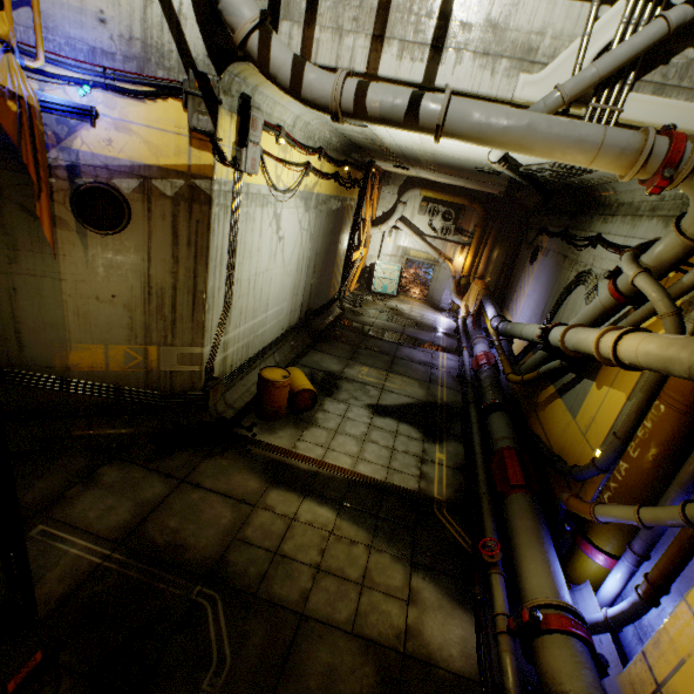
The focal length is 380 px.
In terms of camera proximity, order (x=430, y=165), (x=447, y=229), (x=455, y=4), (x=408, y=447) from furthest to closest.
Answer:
(x=447, y=229) → (x=430, y=165) → (x=408, y=447) → (x=455, y=4)

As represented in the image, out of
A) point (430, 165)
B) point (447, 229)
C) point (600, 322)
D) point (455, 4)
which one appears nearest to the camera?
point (455, 4)

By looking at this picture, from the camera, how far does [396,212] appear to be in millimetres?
22397

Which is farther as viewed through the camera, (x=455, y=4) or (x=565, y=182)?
(x=565, y=182)

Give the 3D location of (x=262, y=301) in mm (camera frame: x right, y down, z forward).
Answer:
(-2269, -1206, 10163)

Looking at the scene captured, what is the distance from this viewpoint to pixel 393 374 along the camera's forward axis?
13432 mm

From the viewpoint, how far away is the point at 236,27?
16.4 feet

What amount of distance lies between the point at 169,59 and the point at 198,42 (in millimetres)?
518

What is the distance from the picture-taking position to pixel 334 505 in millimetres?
7375

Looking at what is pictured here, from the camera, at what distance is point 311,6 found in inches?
213

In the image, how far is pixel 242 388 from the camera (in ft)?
33.7

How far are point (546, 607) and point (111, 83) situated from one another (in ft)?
33.1

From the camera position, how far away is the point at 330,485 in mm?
7840

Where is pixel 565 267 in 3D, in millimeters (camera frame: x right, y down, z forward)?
(6916, -2487, 11665)

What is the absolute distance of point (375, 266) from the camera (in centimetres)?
2349

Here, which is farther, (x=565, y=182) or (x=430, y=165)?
(x=430, y=165)

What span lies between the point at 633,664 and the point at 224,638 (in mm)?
5517

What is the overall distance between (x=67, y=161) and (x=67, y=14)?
1879mm

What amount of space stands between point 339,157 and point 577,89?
967 cm

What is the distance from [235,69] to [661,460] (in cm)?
900

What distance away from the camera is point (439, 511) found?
7750 mm

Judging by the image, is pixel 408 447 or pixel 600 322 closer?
pixel 600 322

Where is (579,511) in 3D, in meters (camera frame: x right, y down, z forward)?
(3.84, 2.72, 6.07)
